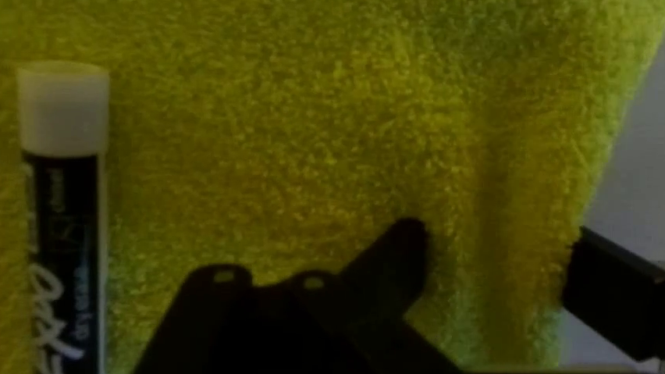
Which one is more distant from the lens: point 193,327 or point 251,143?
The farther one is point 251,143.
distance camera the yellow-green cloth at pixel 261,70
Roughly is fine.
0.14 meters or so.
Camera-to-point 464,340 range? Roughly is fine.
I'd estimate 0.17 meters.
how far away is point 293,72 from the camera in this shot
Roughly is fine.
Roughly 0.14 meters from the viewpoint.
